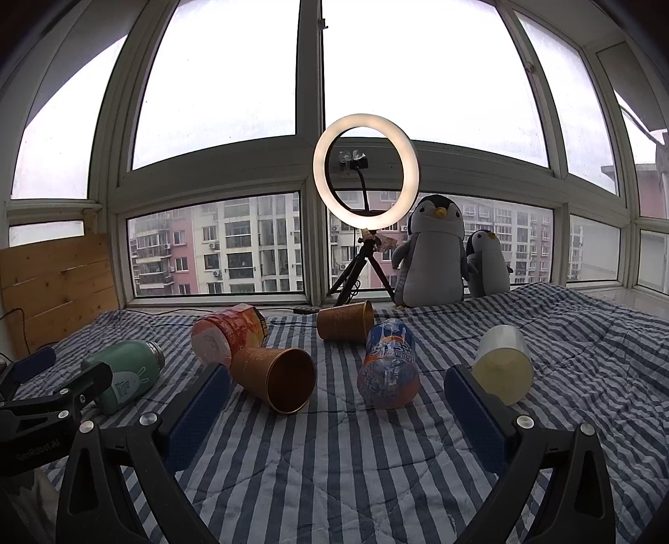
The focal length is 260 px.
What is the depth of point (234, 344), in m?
0.309
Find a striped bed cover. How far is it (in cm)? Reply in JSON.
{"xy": [340, 471], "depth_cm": 17.2}
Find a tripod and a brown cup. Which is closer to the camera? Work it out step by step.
Tripod: pixel (368, 244), depth ≈ 56.8 cm
Brown cup: pixel (279, 376), depth ≈ 29.6 cm
Comparison: 29.6 < 56.8
Answer: brown cup
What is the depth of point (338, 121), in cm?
44.4
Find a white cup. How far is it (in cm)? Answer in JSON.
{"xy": [502, 365], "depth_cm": 21.6}
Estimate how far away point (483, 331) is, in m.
0.420
